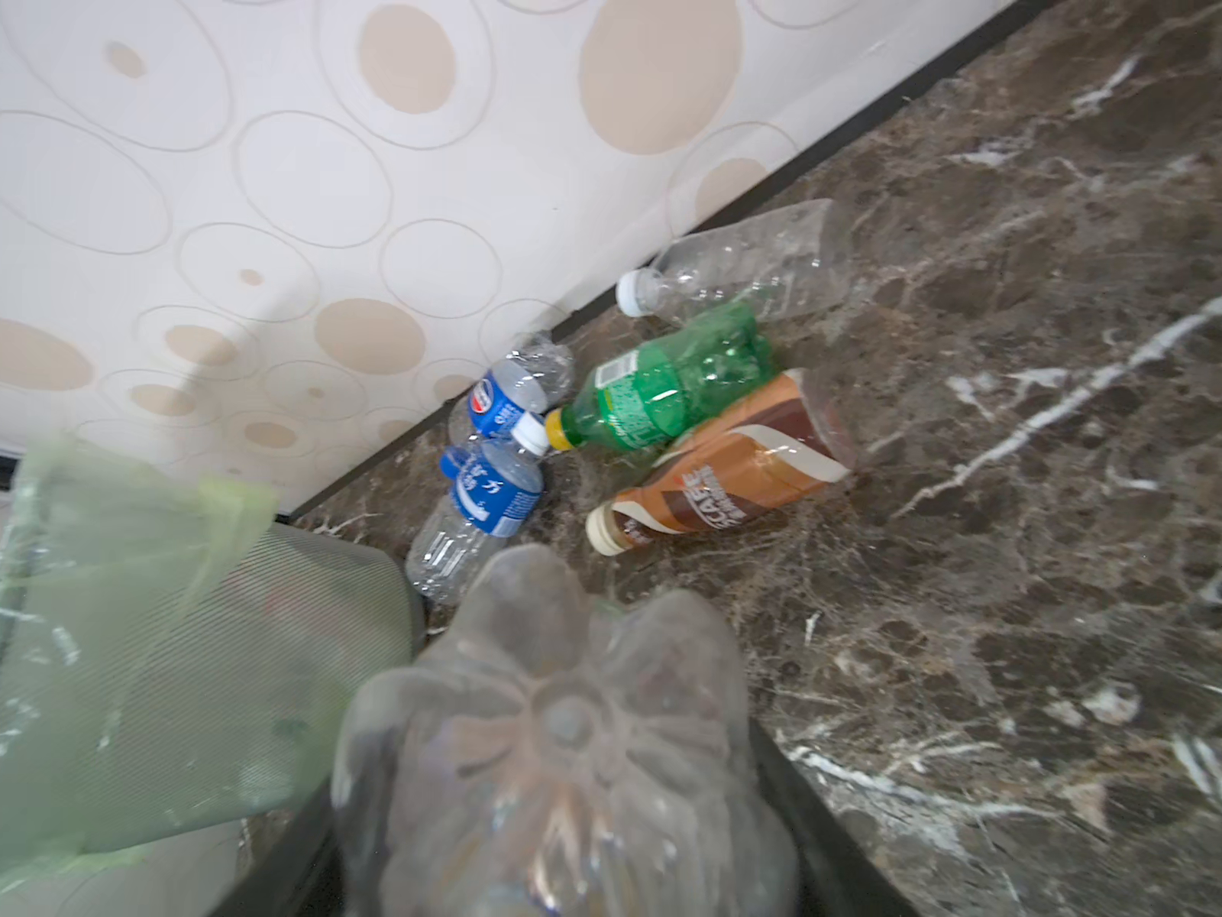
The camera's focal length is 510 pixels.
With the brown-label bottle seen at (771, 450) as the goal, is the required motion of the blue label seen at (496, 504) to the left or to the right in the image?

right

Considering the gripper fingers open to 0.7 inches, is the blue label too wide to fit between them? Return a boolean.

true

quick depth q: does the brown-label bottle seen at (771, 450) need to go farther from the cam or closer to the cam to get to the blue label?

farther

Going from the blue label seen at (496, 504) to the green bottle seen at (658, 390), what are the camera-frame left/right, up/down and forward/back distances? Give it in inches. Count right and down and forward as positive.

4.3, -2.9, -3.1

